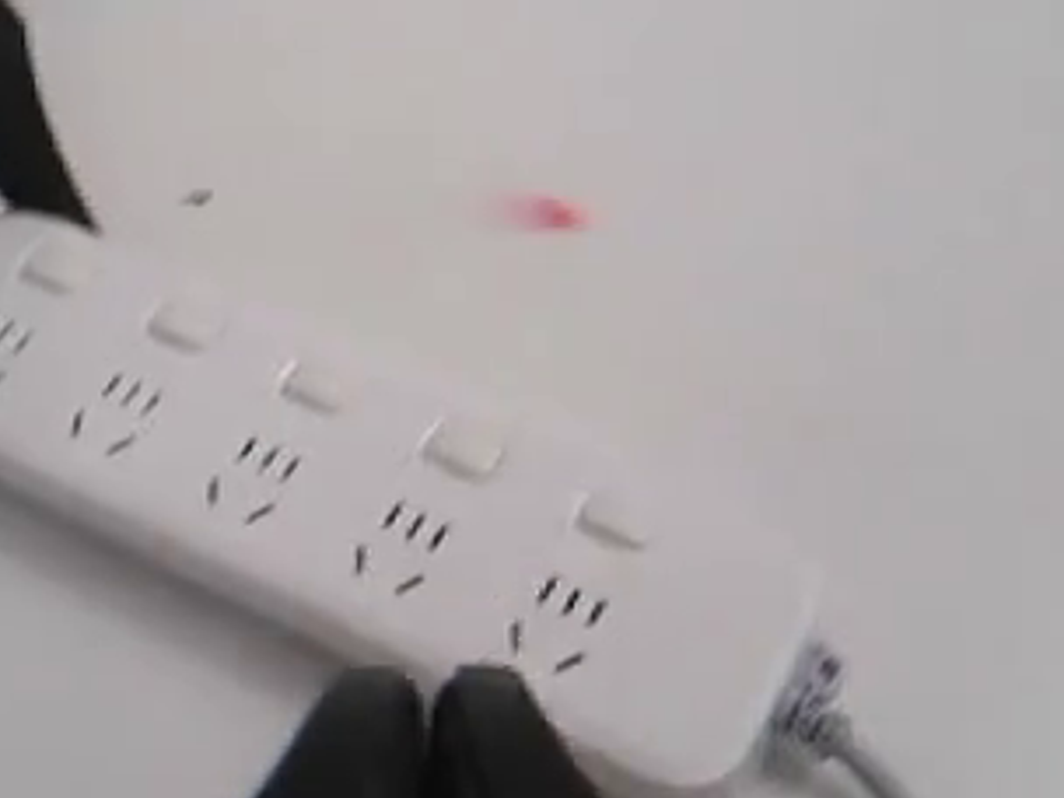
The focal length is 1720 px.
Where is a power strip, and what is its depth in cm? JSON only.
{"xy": [432, 537], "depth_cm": 39.8}
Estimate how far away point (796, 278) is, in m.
0.471
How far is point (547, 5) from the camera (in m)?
0.537
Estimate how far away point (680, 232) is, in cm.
48.2
